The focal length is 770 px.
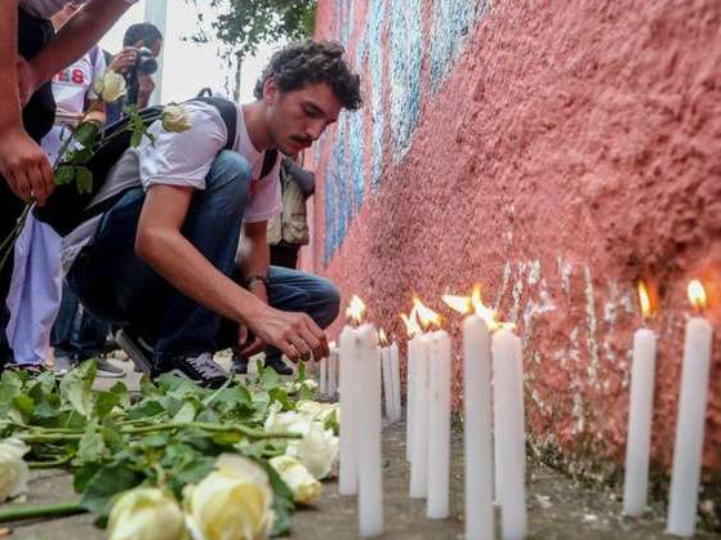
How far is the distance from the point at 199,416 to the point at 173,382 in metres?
0.54

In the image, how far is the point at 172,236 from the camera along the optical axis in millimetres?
2231

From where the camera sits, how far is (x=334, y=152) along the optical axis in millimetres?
5558

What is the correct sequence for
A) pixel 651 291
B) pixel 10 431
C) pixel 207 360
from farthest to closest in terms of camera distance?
pixel 207 360 → pixel 10 431 → pixel 651 291

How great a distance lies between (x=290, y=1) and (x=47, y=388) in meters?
7.76

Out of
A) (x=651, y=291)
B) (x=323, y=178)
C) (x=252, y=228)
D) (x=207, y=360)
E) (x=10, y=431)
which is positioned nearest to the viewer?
(x=651, y=291)

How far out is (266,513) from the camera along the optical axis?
75 cm

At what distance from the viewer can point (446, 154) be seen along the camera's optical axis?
198 centimetres

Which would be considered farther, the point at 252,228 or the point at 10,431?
the point at 252,228

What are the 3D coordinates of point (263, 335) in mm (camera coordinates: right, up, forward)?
(-261, -178, 2106)

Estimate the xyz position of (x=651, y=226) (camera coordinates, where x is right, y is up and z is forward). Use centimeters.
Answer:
(38, 6, 100)

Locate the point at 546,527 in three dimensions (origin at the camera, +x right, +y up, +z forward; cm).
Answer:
(23, -32, 94)

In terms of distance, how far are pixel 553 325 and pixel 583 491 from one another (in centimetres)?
29

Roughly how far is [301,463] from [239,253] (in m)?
2.10

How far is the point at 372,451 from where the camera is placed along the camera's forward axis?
0.91m

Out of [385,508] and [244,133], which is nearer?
[385,508]

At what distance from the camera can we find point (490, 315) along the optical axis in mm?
1028

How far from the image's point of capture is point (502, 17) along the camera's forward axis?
1580 millimetres

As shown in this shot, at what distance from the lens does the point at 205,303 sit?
2205 millimetres

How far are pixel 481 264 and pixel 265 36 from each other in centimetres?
867

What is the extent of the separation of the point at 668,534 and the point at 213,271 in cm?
154

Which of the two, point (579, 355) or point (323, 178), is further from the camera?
point (323, 178)

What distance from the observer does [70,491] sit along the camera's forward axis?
1185 millimetres
